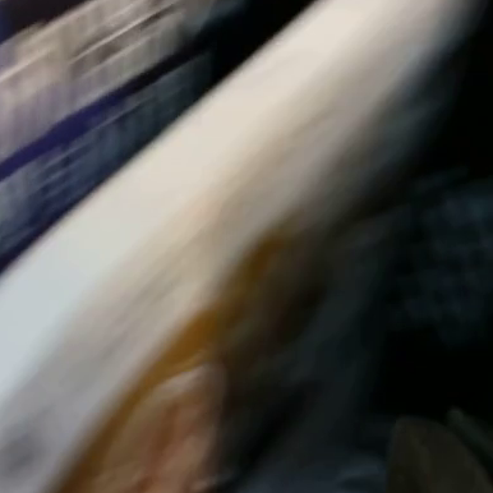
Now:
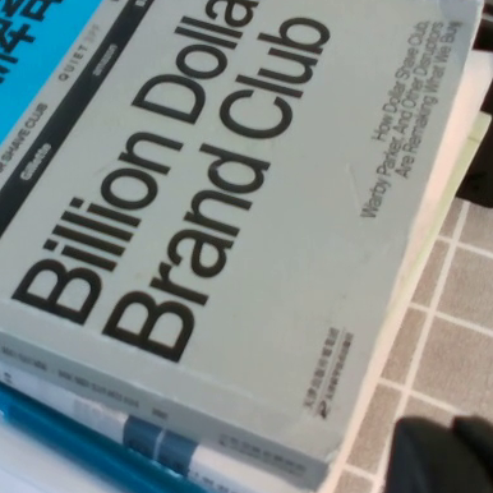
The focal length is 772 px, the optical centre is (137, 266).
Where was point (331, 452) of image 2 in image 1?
out of view
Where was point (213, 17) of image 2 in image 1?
out of view
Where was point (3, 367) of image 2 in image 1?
out of view
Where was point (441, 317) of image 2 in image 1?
out of view
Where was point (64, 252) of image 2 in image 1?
out of view
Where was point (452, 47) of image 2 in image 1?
out of view
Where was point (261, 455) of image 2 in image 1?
out of view
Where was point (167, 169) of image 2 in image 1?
out of view
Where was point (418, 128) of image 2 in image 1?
out of view
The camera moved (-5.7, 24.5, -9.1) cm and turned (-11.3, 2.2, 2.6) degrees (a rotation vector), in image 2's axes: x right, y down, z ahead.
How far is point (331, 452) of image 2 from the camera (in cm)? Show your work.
Same point in image 1: out of view, so can't triangulate
Depth ≈ 18.4 cm
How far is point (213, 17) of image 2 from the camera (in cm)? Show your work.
Same point in image 1: out of view, so can't triangulate
Depth ≈ 26.8 cm
